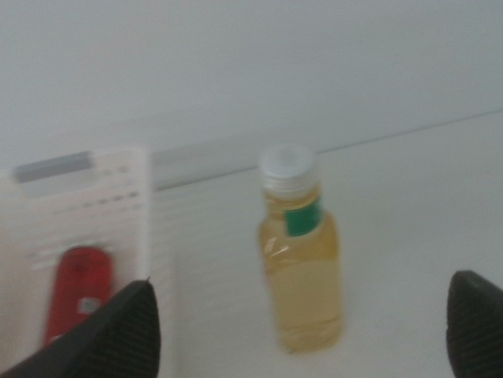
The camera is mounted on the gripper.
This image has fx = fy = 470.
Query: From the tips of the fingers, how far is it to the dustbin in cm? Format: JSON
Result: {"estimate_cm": 40.6}
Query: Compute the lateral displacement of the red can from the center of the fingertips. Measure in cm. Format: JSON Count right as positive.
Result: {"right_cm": -20.1}
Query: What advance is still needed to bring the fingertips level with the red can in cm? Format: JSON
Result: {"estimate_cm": 28.3}
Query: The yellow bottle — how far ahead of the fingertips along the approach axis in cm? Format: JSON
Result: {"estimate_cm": 19.9}
